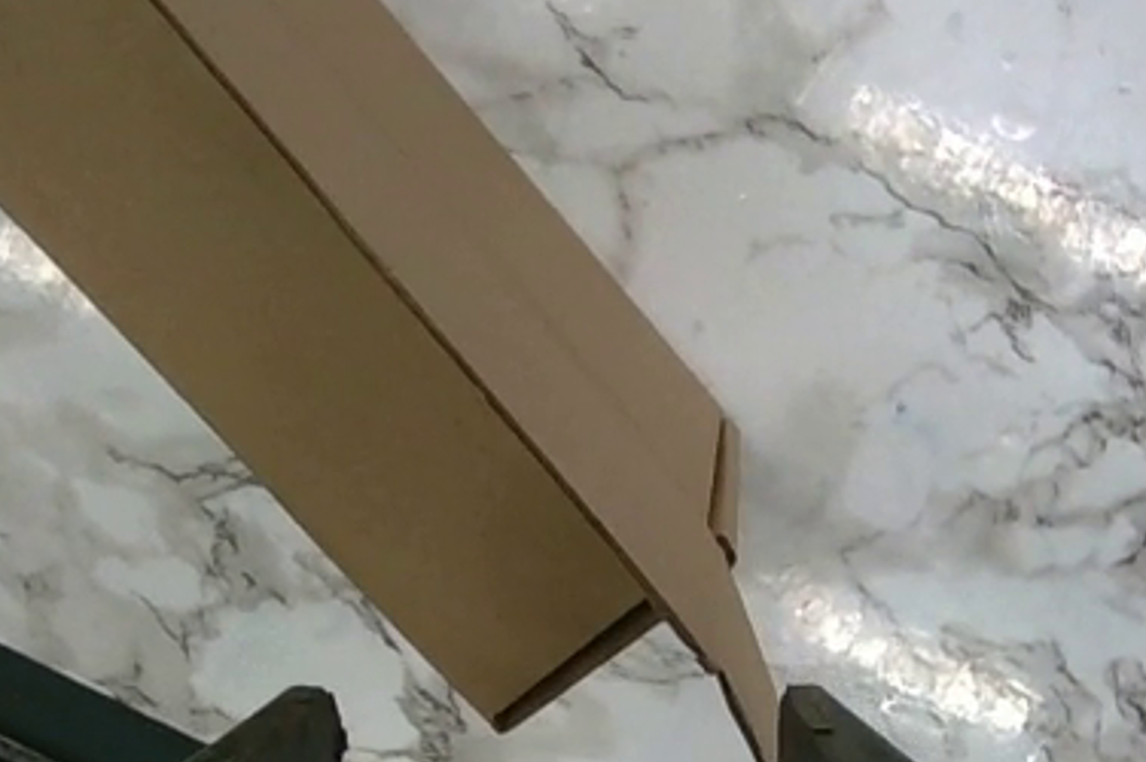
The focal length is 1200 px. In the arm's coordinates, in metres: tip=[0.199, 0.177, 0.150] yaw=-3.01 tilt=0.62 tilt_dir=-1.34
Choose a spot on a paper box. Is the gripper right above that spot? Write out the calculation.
Paper box: at (233, 275)
Where the gripper would land: (584, 606)
Gap right in the image ≈ -0.051 m
Gap up in the image ≈ 0.053 m
Image right, in the arm's axes = (cos(yaw), sin(yaw)) = (cos(-3.01), sin(-3.01)) = (-0.991, -0.131)
Image up, in the arm's axes = (-sin(yaw), cos(yaw)) = (0.131, -0.991)
Move = gap right * image right + gap up * image up = -0.051 * (-0.991, -0.131) + 0.053 * (0.131, -0.991) = (0.057, -0.046) m
New position = tip + move = (0.199, 0.177) + (0.057, -0.046) = (0.256, 0.131) m
Length of the move = sqrt(0.057^2 + (-0.046)^2) = 0.073 m
Lined up (within 0.02 m)? 0.073 >= 0.02, so no
